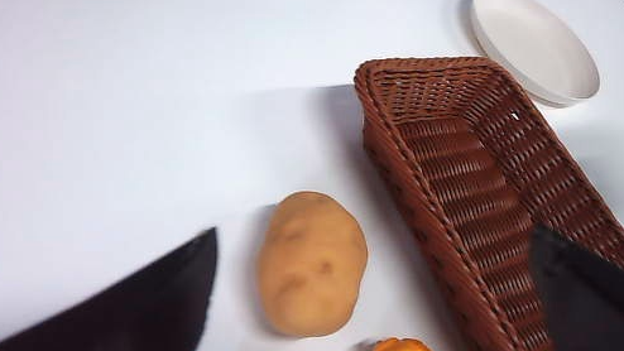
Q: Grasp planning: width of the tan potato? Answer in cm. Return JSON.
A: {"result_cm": 6}
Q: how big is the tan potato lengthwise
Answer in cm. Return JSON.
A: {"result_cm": 8}
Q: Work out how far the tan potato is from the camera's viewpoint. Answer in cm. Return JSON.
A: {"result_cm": 32}
